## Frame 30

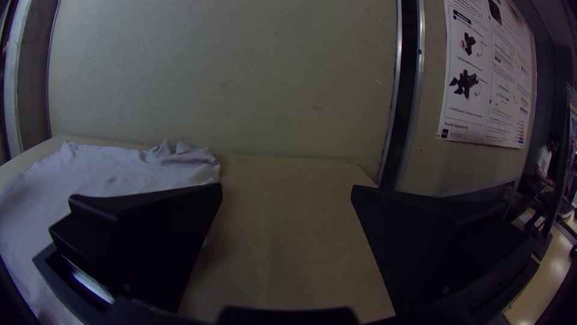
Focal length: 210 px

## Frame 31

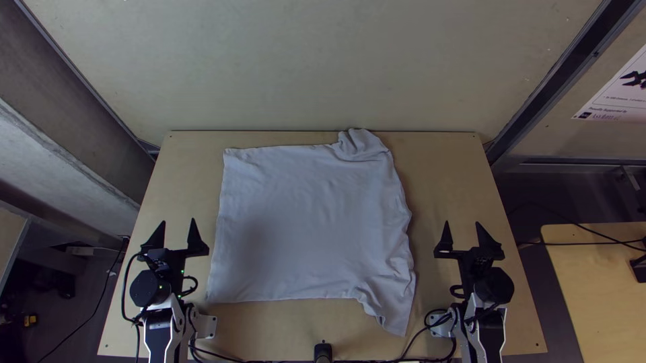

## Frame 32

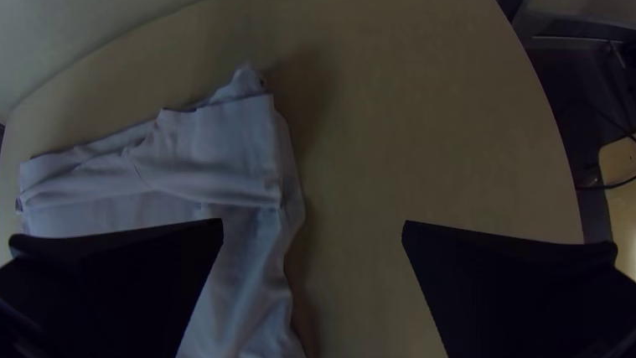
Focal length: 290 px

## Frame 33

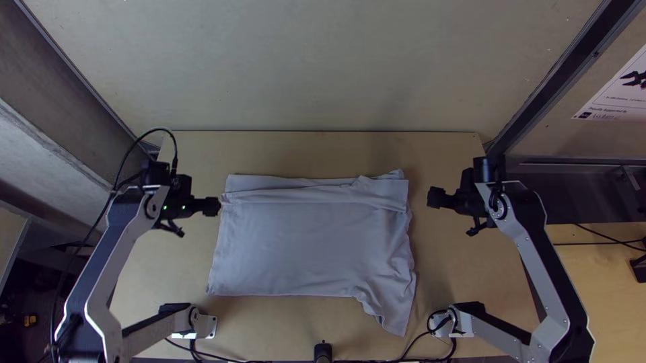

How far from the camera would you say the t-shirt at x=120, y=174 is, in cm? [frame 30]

33

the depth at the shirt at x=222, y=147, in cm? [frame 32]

27

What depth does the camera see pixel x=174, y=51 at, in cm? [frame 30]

49

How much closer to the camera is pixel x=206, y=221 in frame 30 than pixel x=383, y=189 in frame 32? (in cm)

19

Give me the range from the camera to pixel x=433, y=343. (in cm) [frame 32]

24

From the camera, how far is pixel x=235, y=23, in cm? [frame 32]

35

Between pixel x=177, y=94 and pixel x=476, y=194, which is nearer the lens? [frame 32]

pixel x=476, y=194

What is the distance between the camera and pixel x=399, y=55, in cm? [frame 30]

52

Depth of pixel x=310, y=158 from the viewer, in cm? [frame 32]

30

